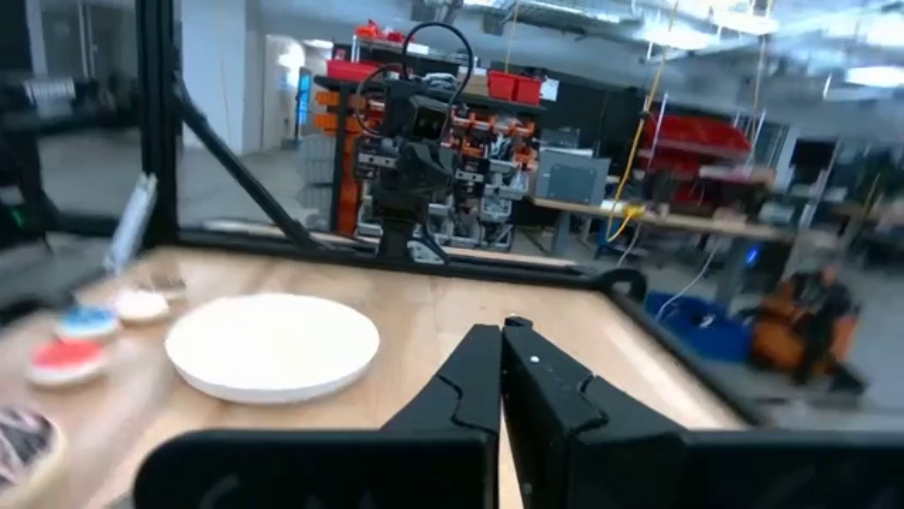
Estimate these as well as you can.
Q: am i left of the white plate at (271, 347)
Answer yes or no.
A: no
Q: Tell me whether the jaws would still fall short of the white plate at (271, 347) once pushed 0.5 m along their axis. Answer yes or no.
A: no
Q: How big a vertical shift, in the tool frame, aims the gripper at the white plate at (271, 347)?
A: Roughly 0.184 m down.
